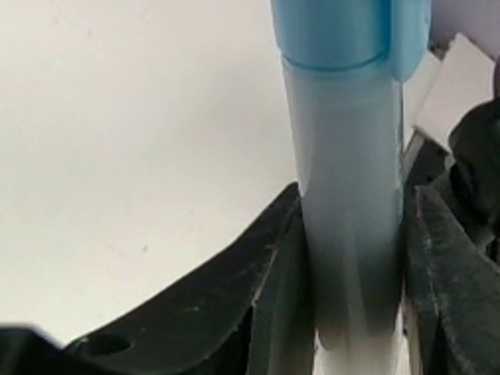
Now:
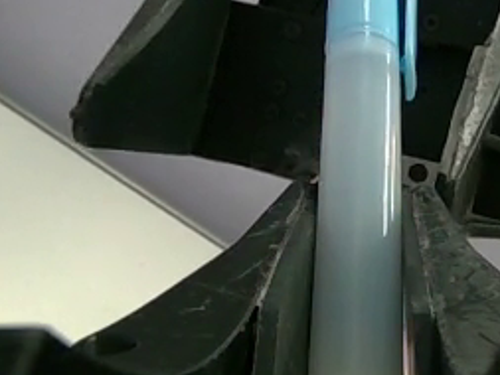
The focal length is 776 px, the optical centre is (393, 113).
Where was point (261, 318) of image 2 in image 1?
on the gripper
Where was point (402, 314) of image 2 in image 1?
on the gripper
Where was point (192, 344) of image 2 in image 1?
on the gripper
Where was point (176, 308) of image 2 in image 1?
on the gripper
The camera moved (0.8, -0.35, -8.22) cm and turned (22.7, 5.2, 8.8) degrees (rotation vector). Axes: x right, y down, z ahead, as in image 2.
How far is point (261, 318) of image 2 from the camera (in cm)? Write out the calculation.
In image 1: it moves with the camera, so can't triangulate
Estimated depth ≈ 8.4 cm
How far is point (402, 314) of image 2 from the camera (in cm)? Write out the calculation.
In image 1: it moves with the camera, so can't triangulate
Estimated depth ≈ 8.4 cm
